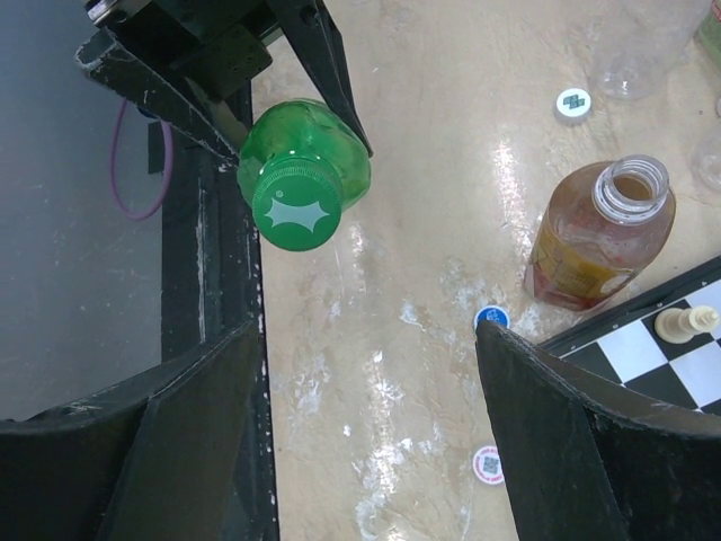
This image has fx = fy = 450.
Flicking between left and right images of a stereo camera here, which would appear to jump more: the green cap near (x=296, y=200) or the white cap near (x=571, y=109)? The green cap
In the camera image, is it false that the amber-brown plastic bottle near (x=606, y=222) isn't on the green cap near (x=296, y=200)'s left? No
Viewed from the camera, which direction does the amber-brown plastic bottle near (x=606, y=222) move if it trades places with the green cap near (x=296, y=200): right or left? Left
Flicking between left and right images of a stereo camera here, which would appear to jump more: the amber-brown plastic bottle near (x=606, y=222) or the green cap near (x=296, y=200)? The green cap
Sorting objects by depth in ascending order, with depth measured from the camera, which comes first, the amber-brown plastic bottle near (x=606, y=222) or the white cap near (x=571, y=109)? The amber-brown plastic bottle
